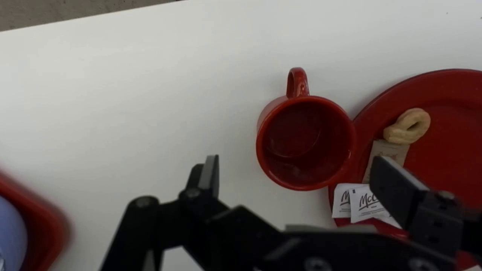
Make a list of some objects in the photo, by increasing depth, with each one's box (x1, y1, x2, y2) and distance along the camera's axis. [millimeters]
1. red mug: [256, 67, 355, 190]; 325 mm
2. beige paper packet: [362, 140, 410, 184]; 332 mm
3. white paper packet: [332, 183, 368, 218]; 338 mm
4. red plate: [345, 69, 482, 236]; 338 mm
5. red plastic container: [0, 173, 68, 271]; 357 mm

